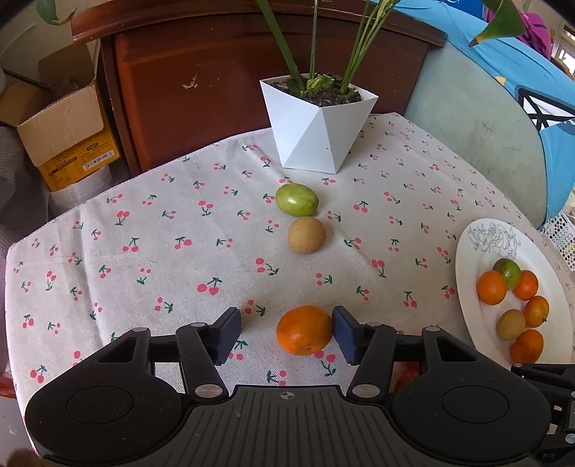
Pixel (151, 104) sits 192 mm from the camera.
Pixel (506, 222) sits 261 mm from the camera.
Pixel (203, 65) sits 190 mm from the camera.
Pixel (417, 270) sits 205 mm from the camera.
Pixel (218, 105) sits 234 mm from the camera.
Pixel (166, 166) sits 241 mm from the camera.
